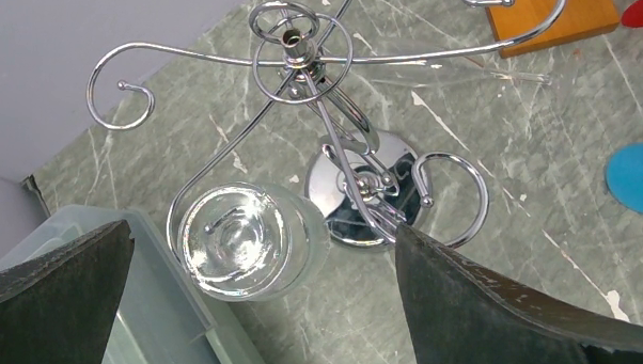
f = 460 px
### Order pixel column 622, row 267 and pixel column 486, row 78 by distance to the camera: which is closest?
pixel column 622, row 267

### What's the distance to pixel column 122, row 143 from the camera position? (Unit: centimetres) Just the number.
64.8

### How far apart are pixel column 122, row 143 and pixel column 443, row 223 in real space, point to point? (Unit: centimetres) Just the number.
45.4

### How distant is pixel column 408, row 83 from pixel column 622, row 267? (Unit: centimetres) Just the number.
29.7

### From the viewpoint of this shot, is pixel column 542, row 251 under 40 centimetres away?
no

